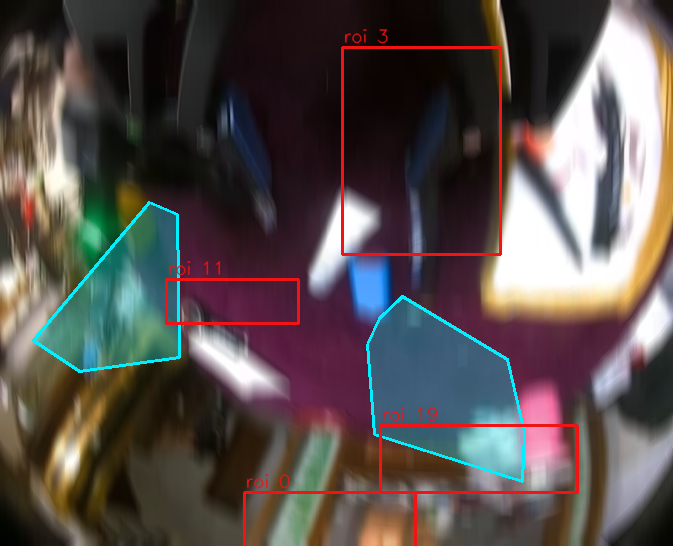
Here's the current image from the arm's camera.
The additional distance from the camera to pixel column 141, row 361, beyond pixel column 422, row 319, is 126 centimetres.
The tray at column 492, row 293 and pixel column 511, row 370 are 21 centimetres apart.
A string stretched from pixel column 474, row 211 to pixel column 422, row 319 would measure 14 centimetres.
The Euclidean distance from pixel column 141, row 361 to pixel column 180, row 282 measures 194 centimetres.
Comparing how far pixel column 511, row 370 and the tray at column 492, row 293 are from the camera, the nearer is the tray at column 492, row 293.
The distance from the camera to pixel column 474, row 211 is 18 centimetres.
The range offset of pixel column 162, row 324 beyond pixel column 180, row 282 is 138 centimetres.
